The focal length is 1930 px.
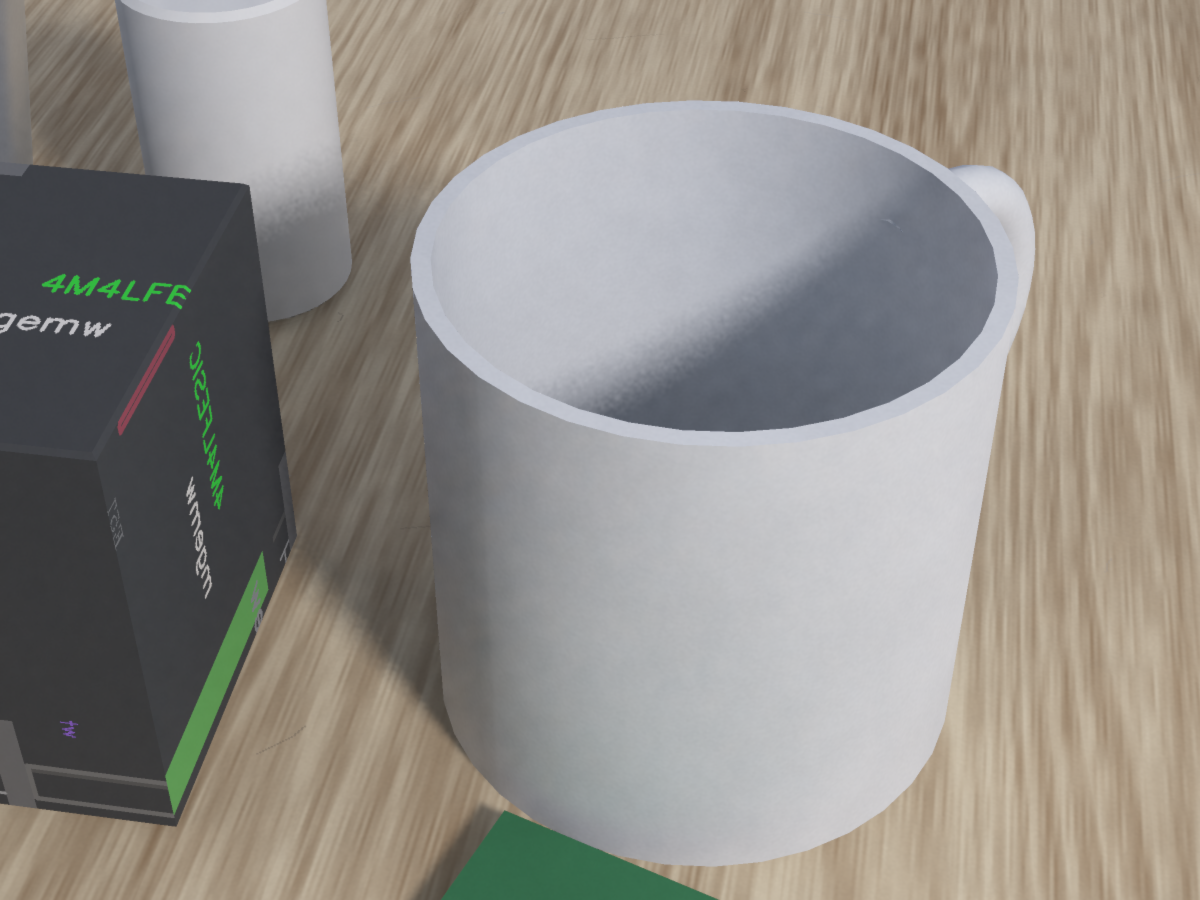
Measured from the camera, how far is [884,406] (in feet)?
0.855

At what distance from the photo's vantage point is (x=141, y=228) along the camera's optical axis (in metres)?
0.308

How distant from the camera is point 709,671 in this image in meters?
0.282

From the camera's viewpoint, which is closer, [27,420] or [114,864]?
[27,420]

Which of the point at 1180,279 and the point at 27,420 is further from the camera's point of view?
the point at 1180,279

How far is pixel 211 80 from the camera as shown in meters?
0.383

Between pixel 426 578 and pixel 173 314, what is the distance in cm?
9.0

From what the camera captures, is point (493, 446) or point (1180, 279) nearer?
point (493, 446)

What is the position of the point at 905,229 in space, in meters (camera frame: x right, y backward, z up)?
(0.050, -0.317, 0.036)

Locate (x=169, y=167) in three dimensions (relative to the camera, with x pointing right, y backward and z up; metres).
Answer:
(-0.089, -0.400, 0.058)

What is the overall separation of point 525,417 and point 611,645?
40 mm

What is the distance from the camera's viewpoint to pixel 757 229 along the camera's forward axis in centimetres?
33.4

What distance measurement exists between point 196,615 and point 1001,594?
147 mm

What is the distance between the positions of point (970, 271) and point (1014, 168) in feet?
0.593

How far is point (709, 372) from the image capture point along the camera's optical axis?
35.6 centimetres

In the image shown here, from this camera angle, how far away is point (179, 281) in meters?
0.297

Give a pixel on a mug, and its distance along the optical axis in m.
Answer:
(709, 562), 0.268 m

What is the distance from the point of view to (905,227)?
316 millimetres
